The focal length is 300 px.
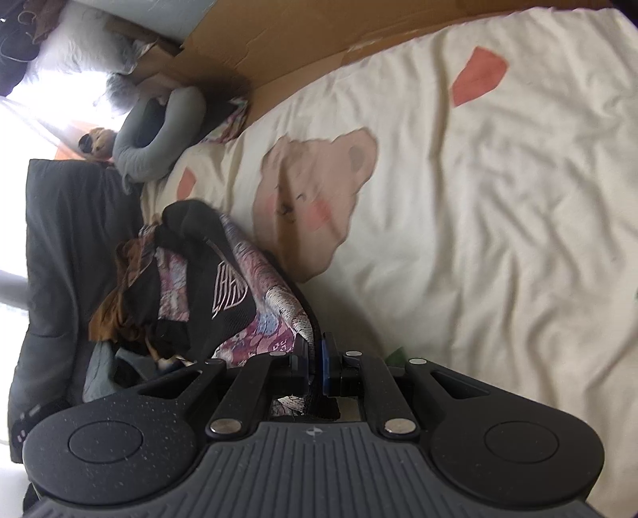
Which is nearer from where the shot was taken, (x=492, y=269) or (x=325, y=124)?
(x=492, y=269)

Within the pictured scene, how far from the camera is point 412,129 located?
0.822ft

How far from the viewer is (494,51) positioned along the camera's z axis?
0.624 feet

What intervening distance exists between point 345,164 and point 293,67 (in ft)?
1.17

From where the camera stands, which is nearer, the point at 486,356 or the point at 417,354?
the point at 486,356

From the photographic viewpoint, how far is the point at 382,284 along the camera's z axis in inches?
9.55

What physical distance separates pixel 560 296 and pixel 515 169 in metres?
0.10

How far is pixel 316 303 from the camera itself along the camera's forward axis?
0.29 meters

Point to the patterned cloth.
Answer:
(275, 315)

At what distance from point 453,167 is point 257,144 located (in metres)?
0.34

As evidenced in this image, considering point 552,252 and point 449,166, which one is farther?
point 449,166

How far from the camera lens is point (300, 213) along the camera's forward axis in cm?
33.5

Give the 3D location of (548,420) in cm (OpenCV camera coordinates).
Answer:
(5.5, 3.6, 4.7)

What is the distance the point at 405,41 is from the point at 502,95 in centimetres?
19.4

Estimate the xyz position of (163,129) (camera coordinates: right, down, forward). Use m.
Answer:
(-0.347, -0.315, 0.552)

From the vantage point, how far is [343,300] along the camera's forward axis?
0.27 meters

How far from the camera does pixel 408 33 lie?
11.75 inches

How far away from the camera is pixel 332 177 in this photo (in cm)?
31.4
